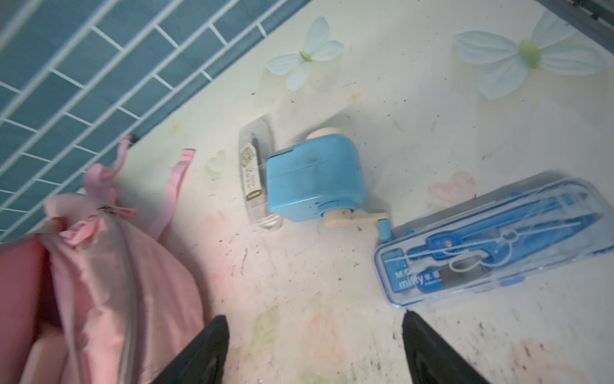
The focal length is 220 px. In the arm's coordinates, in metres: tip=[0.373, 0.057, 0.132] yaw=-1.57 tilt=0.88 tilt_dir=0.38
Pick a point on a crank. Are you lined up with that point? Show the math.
Crank: at (346, 219)
Going straight down, the gripper lands at: (362, 301)
Error right in the image ≈ -0.002 m
Error up in the image ≈ 0.064 m
Image right, in the arm's axes = (cos(yaw), sin(yaw)) = (cos(-1.57), sin(-1.57)) = (0.001, -1.000)
Image up, in the arm's axes = (-sin(yaw), cos(yaw)) = (1.000, 0.001)
Move = error right × image right + error up × image up = -0.002 × (0.001, -1.000) + 0.064 × (1.000, 0.001) = (0.064, 0.002) m
New position = tip + move = (0.373, 0.057) + (0.064, 0.002) = (0.437, 0.059) m
Distance to move = √(0.064² + 0.002²) = 0.064 m
Lined up (within 0.02 m)? 0.064 ≥ 0.02, so no
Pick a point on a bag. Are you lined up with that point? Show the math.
Bag: at (99, 266)
Going straight down, the gripper lands at: (362, 301)
Error right in the image ≈ -0.249 m
Error up in the image ≈ 0.031 m
Image right, in the arm's axes = (cos(yaw), sin(yaw)) = (cos(-1.57), sin(-1.57)) = (0.001, -1.000)
Image up, in the arm's axes = (-sin(yaw), cos(yaw)) = (1.000, 0.001)
Move = error right × image right + error up × image up = -0.249 × (0.001, -1.000) + 0.031 × (1.000, 0.001) = (0.031, 0.249) m
New position = tip + move = (0.373, 0.057) + (0.031, 0.249) = (0.404, 0.306) m
Distance to move = √(0.031² + 0.249²) = 0.251 m
Lined up (within 0.02 m)? 0.251 ≥ 0.02, so no
